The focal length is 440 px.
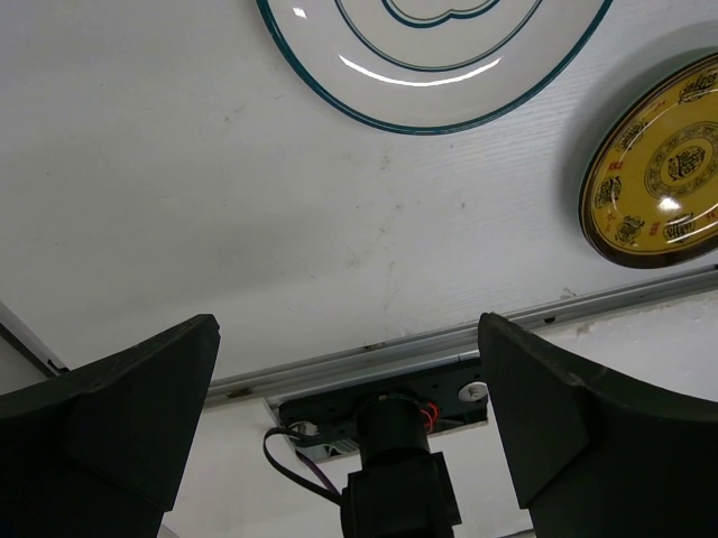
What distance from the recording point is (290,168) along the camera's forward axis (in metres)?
0.268

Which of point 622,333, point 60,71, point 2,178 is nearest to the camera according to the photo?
point 60,71

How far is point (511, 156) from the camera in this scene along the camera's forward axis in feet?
0.919

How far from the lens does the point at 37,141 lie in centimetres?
24.0

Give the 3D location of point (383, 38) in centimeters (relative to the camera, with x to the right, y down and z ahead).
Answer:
(1.1, -12.2, 22.4)

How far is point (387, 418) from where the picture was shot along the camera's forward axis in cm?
38.4

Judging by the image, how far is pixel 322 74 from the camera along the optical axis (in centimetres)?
22.5

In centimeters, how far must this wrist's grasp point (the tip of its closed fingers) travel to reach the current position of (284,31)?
15.0

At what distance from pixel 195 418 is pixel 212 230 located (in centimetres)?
17.8

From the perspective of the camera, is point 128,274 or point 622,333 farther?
point 622,333

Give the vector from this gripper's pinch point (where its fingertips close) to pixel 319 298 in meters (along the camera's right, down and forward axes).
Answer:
(-0.027, 0.002, 0.186)

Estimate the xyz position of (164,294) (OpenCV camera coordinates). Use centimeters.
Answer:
(-14.3, 1.4, 31.6)

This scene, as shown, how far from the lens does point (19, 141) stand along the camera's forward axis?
0.783ft

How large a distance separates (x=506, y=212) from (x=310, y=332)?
0.177 meters

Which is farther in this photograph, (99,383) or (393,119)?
(393,119)

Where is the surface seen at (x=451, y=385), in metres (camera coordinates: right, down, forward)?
(0.086, 0.106, 0.424)

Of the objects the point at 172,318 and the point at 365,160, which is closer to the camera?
the point at 365,160

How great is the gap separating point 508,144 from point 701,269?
9.07 inches

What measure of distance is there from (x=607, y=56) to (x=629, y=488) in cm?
26.0

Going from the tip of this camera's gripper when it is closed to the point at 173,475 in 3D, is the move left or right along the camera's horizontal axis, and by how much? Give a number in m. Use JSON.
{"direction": "left", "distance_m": 0.045}

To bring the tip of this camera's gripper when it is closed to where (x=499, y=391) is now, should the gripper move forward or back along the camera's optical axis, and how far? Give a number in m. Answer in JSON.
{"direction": "back", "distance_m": 0.021}

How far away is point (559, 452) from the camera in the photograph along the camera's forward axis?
90 millimetres

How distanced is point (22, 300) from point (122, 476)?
0.283 m

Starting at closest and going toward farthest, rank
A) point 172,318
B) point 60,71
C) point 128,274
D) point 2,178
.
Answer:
point 60,71, point 2,178, point 128,274, point 172,318

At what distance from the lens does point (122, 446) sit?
0.093 meters

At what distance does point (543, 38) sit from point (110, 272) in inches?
11.99

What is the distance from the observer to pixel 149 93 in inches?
9.12
